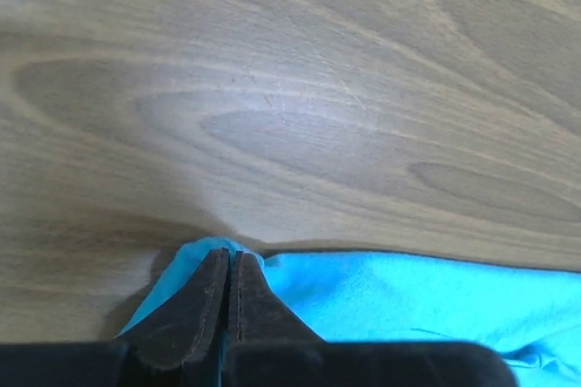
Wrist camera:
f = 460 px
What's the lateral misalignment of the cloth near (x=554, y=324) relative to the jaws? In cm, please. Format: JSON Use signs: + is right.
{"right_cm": 18.5}
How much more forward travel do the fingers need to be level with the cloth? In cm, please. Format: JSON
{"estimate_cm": 3.4}
